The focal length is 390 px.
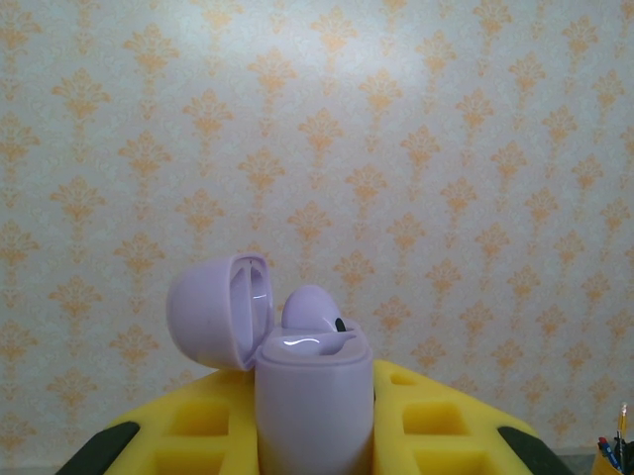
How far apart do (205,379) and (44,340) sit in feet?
1.73

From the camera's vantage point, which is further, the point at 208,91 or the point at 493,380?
the point at 493,380

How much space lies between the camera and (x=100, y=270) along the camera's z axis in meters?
0.49

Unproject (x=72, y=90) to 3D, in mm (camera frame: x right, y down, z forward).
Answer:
(-277, -171, 446)

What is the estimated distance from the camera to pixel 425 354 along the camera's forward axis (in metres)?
0.60

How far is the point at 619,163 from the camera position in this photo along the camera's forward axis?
0.61 meters

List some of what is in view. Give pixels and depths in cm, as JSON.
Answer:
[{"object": "open-lidded lilac charging case", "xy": [313, 391], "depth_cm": 6.0}]

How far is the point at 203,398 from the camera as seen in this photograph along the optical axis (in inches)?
2.85

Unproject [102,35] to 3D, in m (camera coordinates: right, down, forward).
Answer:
(-0.240, -0.233, 0.442)

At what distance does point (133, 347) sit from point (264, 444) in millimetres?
516

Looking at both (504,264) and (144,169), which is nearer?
(144,169)

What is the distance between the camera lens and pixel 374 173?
535 millimetres

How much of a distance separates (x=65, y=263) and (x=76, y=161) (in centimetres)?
12.6

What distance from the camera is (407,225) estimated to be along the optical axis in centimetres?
55.9

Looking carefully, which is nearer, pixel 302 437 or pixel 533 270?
pixel 302 437

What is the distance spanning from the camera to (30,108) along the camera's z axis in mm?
441

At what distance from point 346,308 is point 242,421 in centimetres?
51.0

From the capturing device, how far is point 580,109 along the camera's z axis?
578 mm
